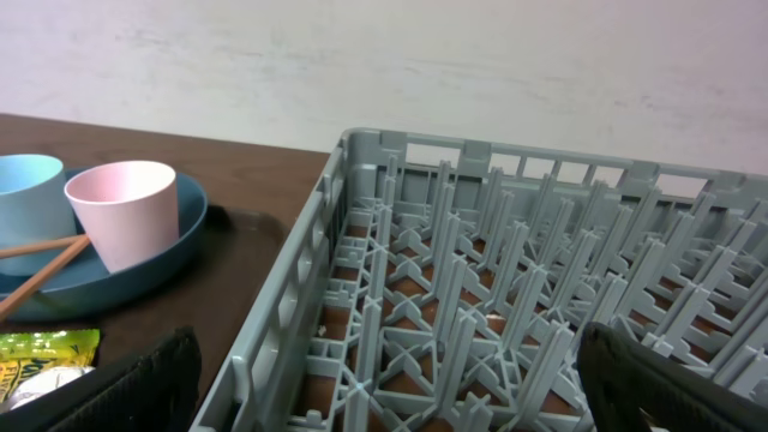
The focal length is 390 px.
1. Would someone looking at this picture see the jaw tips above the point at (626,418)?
yes
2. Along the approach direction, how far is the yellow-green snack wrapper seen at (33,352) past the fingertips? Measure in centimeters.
11.9cm
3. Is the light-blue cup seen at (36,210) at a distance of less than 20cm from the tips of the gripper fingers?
no
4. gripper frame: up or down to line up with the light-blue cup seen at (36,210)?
down
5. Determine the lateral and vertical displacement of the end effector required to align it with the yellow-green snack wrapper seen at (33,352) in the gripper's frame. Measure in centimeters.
left by 22.8cm and down by 11.6cm
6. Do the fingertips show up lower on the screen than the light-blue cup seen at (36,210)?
yes
